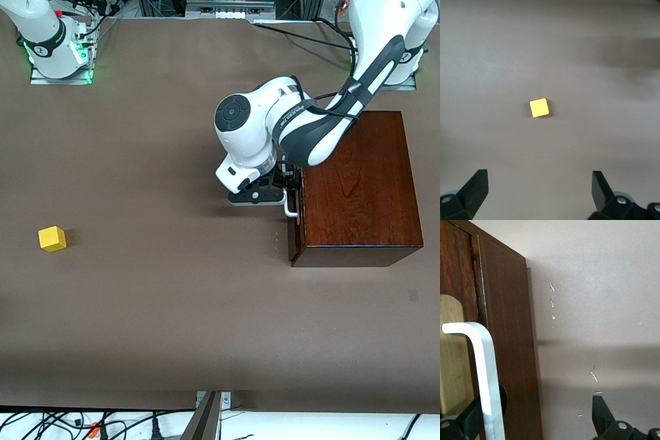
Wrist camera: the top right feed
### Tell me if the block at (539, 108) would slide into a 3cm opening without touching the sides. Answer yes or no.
No

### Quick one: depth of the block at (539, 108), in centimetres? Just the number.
53.9

